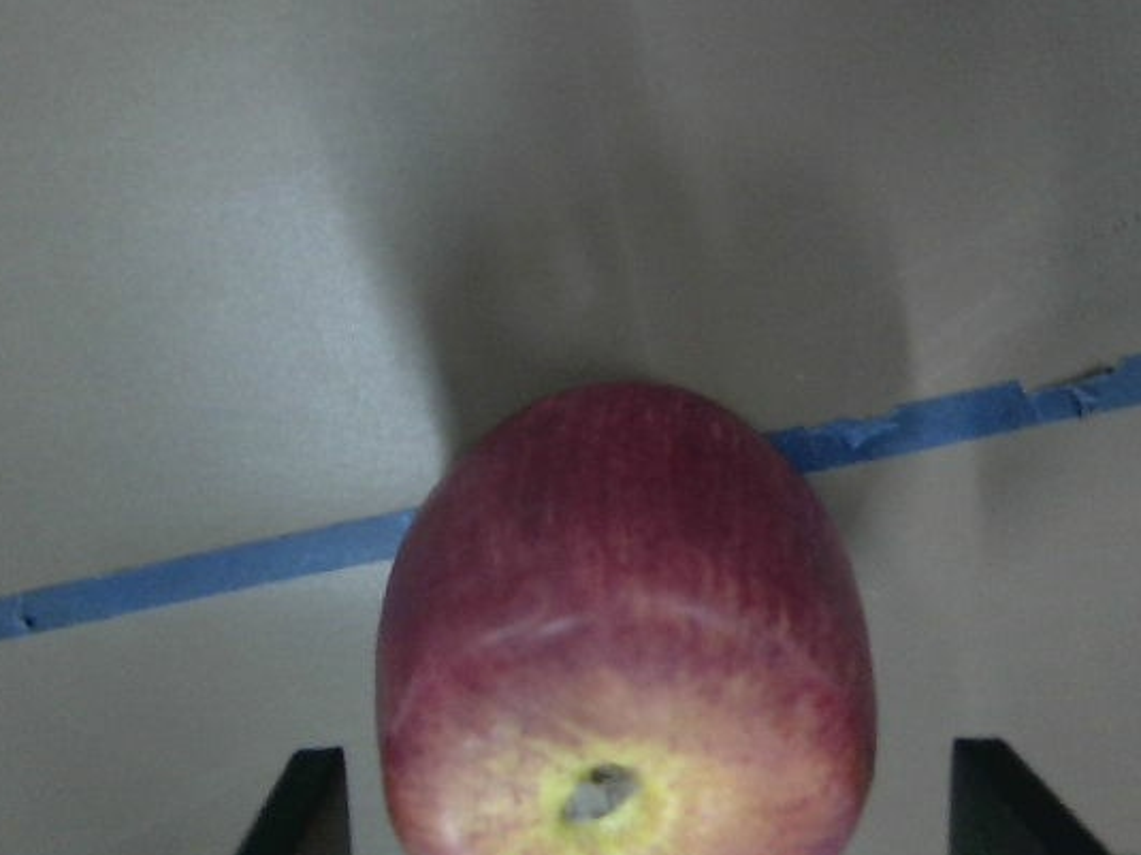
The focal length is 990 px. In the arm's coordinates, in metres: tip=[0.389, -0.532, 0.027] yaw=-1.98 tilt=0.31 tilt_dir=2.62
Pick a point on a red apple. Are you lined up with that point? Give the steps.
Red apple: pixel (628, 708)
Where the gripper would land: (635, 630)
Offset right in the picture ≈ -0.003 m
Offset up in the picture ≈ 0.037 m (as if seen from straight overhead; perspective puts the point's pixel below the landing spot)
Picture right, in the arm's axes = (cos(yaw), sin(yaw)) = (cos(-1.98), sin(-1.98)) = (-0.398, -0.917)
Picture up, in the arm's axes = (-sin(yaw), cos(yaw)) = (0.917, -0.398)
Move = offset right · picture right + offset up · picture up = -0.003 · (-0.398, -0.917) + 0.037 · (0.917, -0.398) = (0.035, -0.012) m
Target = tip + move = (0.389, -0.532) + (0.035, -0.012) = (0.424, -0.544) m
Distance to move = √(0.035² + (-0.012)²) = 0.037 m
Lined up (within 0.02 m)? 0.037 ≥ 0.02, so no
